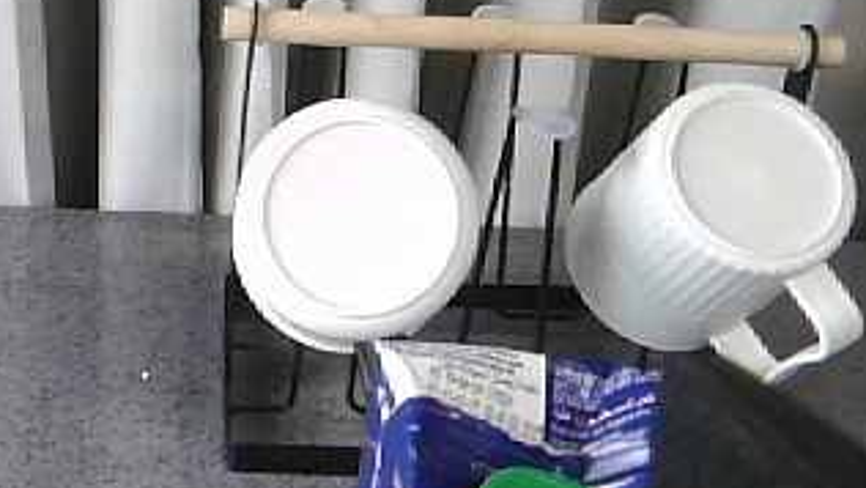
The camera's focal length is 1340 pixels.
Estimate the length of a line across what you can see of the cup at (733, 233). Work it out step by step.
True size ≈ 10.8 cm
Endpoints: (568, 243), (847, 227)
Apparent size = sqrt((847 - 568)^2 + (243 - 227)^2) = 279 px
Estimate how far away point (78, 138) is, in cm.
73.5
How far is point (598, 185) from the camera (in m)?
0.538
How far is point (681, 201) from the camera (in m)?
0.471
